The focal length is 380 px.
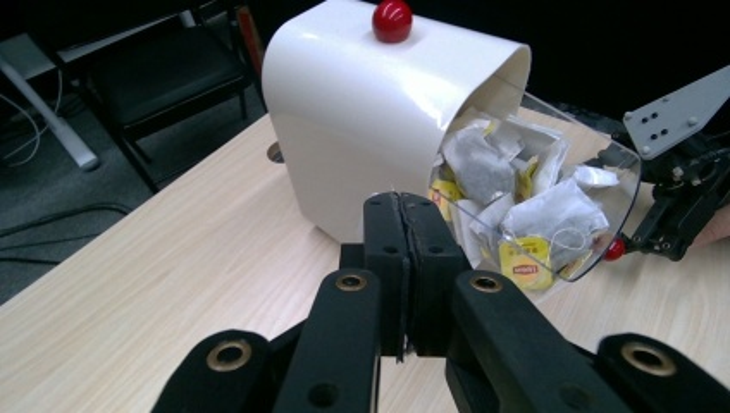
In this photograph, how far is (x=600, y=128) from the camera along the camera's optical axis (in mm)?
1296

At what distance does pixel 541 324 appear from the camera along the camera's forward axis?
0.06 m

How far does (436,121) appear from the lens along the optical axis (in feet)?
0.67

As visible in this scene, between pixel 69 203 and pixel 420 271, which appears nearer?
pixel 420 271

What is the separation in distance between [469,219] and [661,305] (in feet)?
0.74

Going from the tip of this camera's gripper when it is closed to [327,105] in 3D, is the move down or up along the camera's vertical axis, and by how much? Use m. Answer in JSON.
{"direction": "up", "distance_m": 0.075}

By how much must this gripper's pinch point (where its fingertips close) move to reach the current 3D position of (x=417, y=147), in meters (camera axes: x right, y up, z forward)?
(0.020, 0.042, 0.100)

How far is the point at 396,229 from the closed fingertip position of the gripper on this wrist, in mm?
18

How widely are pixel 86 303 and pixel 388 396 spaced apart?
320 millimetres

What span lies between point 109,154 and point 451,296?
188.6cm

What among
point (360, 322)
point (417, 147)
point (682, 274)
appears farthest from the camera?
point (682, 274)

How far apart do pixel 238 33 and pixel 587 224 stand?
1.12m

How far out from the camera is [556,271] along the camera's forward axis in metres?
0.23

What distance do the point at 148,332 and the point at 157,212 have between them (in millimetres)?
160

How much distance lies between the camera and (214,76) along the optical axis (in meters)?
1.07

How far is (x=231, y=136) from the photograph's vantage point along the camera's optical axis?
154.0cm

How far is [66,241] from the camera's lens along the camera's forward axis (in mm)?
1305

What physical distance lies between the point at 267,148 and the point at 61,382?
331 millimetres

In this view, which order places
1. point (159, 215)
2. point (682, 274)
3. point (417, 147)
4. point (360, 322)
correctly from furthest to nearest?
point (159, 215)
point (682, 274)
point (417, 147)
point (360, 322)

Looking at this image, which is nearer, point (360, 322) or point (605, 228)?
point (360, 322)

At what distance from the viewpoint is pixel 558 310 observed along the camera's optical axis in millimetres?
337

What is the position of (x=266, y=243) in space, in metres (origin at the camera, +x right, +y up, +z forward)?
(-0.109, -0.040, 0.411)

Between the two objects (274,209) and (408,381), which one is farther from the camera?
(274,209)

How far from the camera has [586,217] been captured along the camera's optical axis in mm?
227

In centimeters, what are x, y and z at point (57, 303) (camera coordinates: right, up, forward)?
(-31.9, -10.1, 38.5)

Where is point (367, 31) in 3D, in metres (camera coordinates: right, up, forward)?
(0.002, 0.118, 0.252)

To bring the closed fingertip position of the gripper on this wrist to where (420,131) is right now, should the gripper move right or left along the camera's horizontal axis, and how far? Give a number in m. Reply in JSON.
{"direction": "right", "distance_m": 0.022}
